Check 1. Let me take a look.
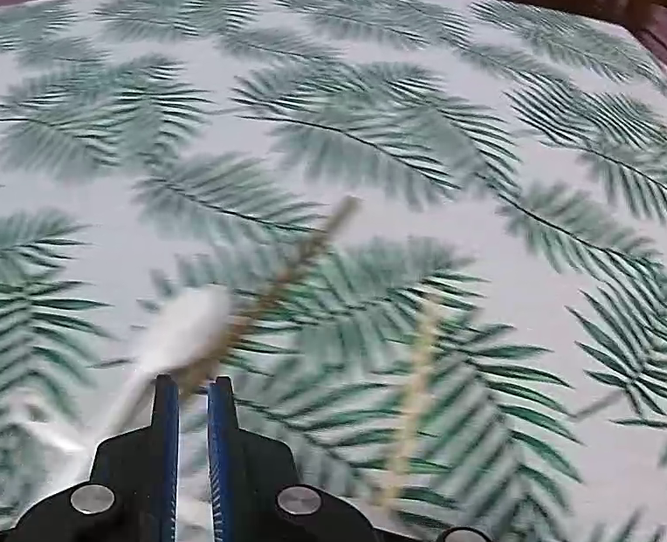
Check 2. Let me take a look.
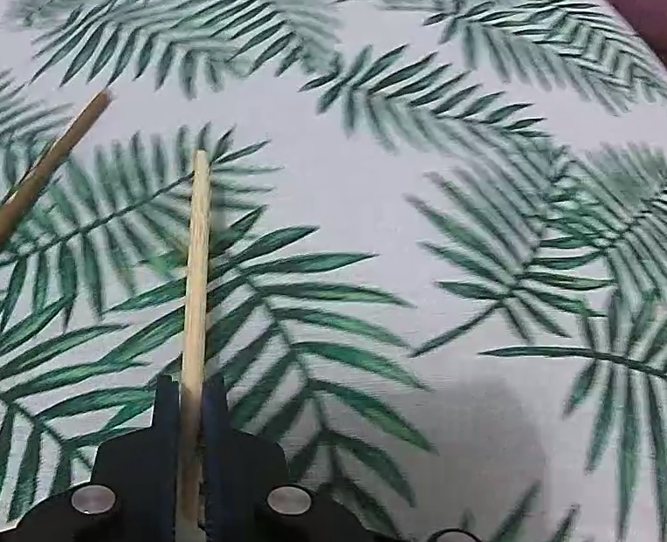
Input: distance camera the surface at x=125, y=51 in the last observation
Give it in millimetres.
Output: 233 mm.
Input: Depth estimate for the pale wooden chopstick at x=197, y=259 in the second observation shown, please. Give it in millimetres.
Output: 153 mm.
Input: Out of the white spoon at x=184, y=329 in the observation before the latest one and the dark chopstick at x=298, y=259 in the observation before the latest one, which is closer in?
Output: The white spoon.
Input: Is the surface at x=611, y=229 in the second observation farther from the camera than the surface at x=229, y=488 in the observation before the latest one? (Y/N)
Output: Y.
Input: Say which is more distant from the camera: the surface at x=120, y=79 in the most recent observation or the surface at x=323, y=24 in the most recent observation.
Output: The surface at x=323, y=24 in the most recent observation.
